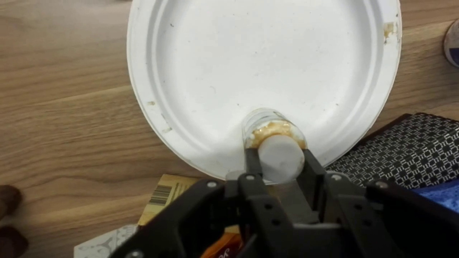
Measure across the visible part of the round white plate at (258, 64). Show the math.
True span: about 21.2 cm
Edge pixels: (133, 89), (391, 89)
Span in the image = 391 - 133 = 258 px
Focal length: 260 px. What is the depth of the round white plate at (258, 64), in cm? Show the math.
Distance = focal length * true span / span in the image = 260 * 21.2 / 258 = 21.4 cm
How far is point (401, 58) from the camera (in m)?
0.231
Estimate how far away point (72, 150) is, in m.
0.246
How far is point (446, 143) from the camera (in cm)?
18.8
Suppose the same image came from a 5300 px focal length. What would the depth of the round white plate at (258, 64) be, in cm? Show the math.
Distance = focal length * true span / span in the image = 5300 * 21.2 / 258 = 435.5 cm
